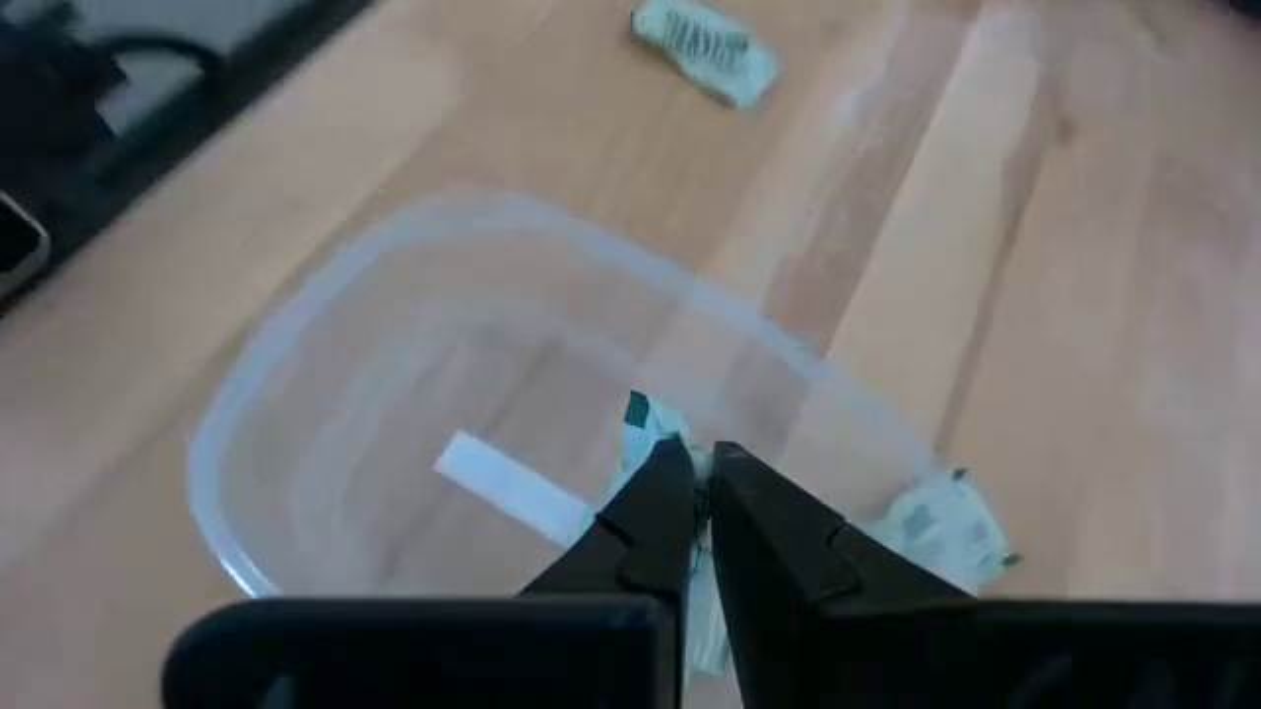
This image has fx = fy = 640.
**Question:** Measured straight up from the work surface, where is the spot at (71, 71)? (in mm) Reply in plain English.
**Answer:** It's 29 mm up.

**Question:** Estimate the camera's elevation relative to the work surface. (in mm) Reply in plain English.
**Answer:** It's 162 mm up.

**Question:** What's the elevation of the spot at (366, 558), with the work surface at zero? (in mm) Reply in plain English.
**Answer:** It's 0 mm up.

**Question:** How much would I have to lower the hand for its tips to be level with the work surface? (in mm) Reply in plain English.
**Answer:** I'd estimate 59 mm.

